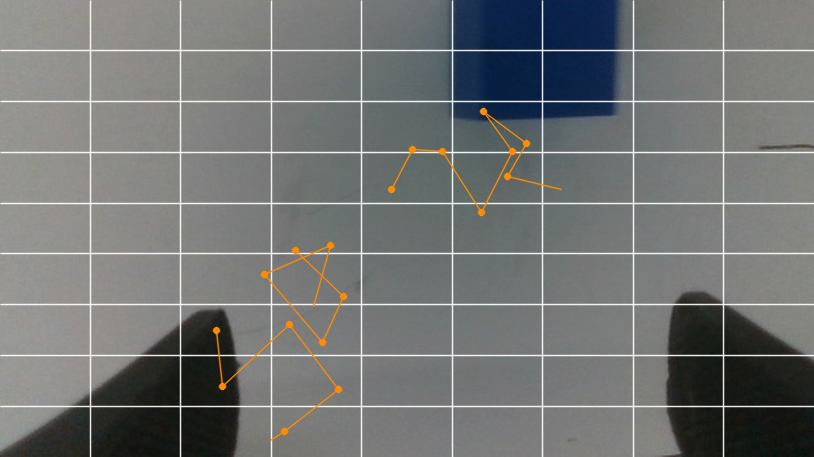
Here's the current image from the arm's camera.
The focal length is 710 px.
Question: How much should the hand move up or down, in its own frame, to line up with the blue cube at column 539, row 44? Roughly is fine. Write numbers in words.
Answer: Three centimetres up.

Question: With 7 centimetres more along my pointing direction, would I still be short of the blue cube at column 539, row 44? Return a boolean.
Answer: True

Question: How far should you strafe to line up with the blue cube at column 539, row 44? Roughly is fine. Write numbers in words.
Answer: Three centimetres to the right.

